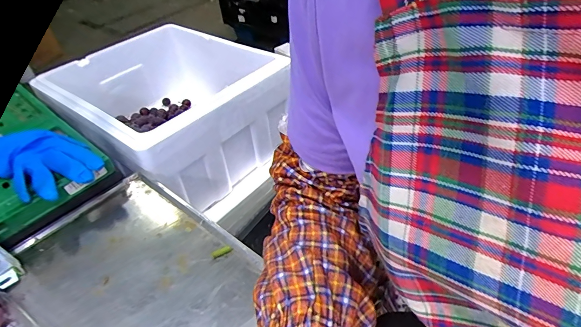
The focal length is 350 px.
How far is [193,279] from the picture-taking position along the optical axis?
41.3 cm

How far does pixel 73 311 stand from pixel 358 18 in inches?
16.79

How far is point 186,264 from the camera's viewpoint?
0.427 meters

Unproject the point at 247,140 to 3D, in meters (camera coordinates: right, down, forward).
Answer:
(-0.087, -0.047, 0.708)

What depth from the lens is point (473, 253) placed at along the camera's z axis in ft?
0.479

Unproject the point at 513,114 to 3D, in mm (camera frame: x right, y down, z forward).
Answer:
(79, -17, 126)

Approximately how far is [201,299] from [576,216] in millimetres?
363

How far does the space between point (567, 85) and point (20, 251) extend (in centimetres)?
58.2

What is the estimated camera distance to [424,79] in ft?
0.509

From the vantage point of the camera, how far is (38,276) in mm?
438

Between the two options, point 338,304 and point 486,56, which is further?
point 338,304

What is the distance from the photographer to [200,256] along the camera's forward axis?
1.425ft

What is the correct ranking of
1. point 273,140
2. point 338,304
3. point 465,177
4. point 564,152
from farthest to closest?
point 273,140, point 338,304, point 465,177, point 564,152

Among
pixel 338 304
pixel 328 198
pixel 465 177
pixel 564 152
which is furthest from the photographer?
pixel 328 198

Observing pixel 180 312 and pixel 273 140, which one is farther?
pixel 273 140

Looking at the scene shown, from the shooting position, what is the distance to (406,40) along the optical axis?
15.7cm

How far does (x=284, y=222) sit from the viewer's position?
30.7cm

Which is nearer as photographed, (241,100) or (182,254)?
(182,254)

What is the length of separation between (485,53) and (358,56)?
68mm

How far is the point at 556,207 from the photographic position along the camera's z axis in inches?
4.72

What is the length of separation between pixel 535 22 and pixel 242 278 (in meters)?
0.366

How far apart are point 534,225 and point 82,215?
0.549 metres

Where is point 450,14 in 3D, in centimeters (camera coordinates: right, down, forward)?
(6.3, -5.8, 13.8)
